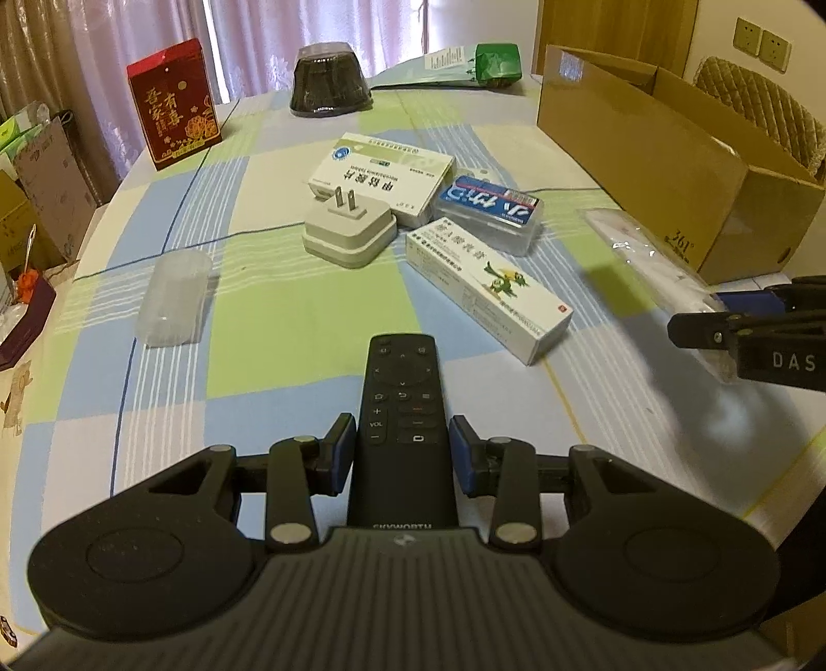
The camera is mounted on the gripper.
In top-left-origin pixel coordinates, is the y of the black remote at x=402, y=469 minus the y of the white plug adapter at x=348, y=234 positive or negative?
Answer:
positive
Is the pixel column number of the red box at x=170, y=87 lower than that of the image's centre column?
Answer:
yes
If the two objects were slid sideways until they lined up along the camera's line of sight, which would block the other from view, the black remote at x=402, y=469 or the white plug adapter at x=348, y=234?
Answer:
the black remote
